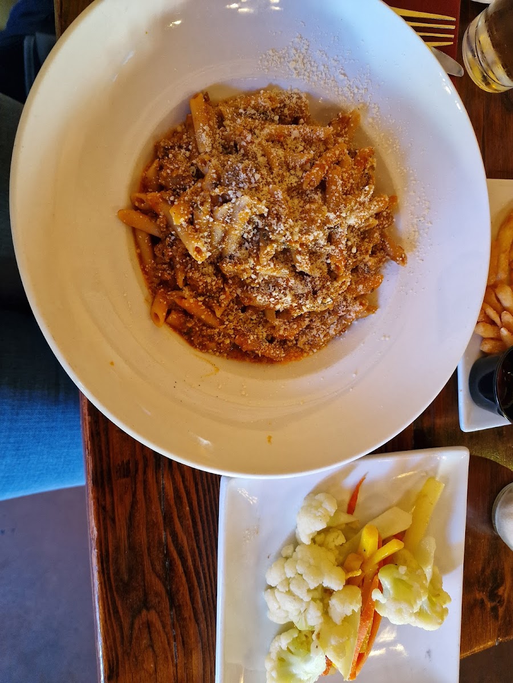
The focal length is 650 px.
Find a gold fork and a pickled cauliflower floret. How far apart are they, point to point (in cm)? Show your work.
Gold fork: pixel (430, 25), depth: about 43.6 cm
Pickled cauliflower floret: pixel (412, 589), depth: about 45.1 cm
Difference across the image: about 38.5 cm
Depth difference = 45.1 - 43.6 = 1.5 cm
Straight-line distance = sqrt(difference across the image^2 + depth difference^2) = sqrt(38.5^2 + 1.5^2) = 38.5 cm
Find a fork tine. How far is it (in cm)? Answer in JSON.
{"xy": [421, 14], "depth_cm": 43.2}
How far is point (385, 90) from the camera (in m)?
0.399
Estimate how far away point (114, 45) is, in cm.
35.4
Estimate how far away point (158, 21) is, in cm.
36.4
